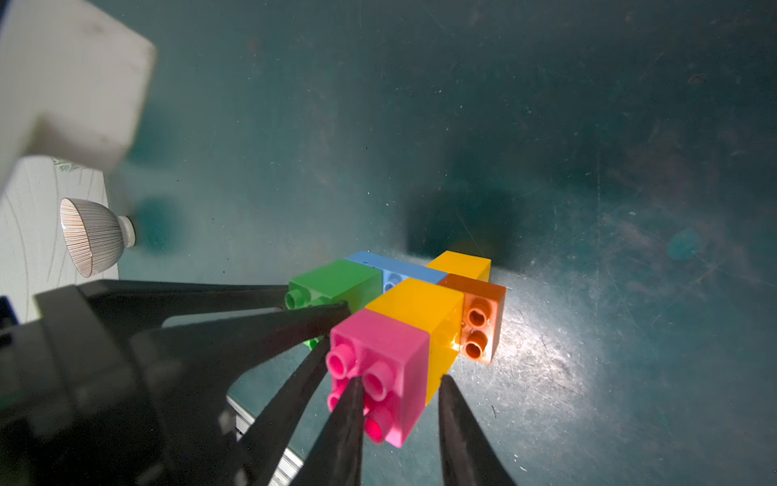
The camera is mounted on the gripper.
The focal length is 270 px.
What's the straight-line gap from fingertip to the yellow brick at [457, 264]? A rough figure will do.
~8 cm
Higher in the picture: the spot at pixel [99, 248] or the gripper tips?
the spot at pixel [99, 248]
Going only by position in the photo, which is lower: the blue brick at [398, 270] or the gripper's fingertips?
the gripper's fingertips
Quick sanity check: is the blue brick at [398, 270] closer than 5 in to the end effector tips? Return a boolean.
true
